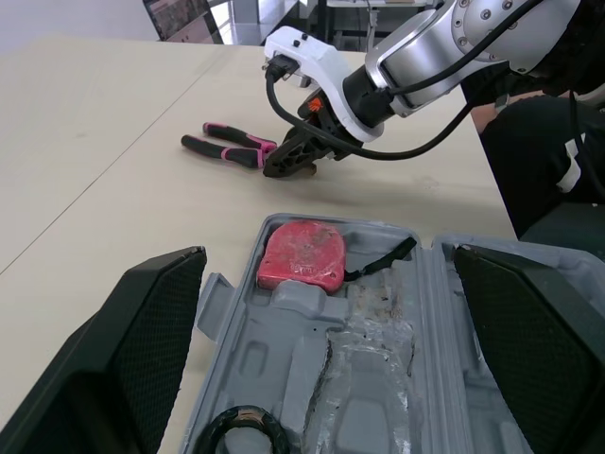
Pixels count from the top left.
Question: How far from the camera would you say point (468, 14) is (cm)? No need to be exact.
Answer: approx. 23 cm

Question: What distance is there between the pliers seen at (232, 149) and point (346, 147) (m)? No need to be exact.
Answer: approx. 0.14 m

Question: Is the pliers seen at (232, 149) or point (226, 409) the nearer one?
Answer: point (226, 409)

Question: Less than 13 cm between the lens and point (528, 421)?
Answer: yes

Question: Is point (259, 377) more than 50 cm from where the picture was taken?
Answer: no

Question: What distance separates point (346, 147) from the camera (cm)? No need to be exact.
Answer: approx. 30 cm

